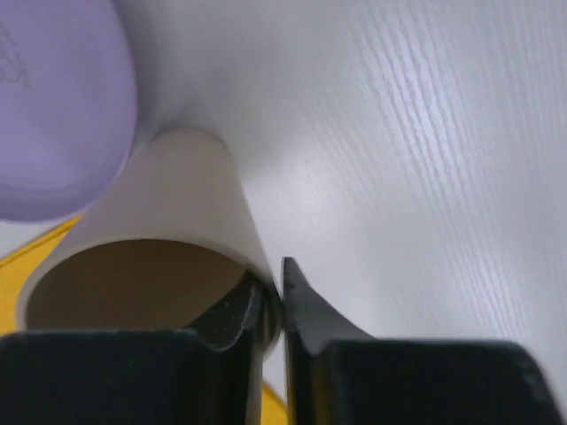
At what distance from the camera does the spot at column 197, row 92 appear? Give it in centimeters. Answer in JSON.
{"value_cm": 20.5}

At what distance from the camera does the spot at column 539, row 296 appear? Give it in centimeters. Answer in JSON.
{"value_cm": 26.2}

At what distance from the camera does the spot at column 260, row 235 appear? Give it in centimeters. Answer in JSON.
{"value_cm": 25.3}

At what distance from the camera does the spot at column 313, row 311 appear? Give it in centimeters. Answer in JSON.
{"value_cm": 8.8}

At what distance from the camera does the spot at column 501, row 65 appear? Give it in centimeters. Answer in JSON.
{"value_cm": 18.5}

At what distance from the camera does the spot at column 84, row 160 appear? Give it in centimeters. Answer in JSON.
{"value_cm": 23.3}

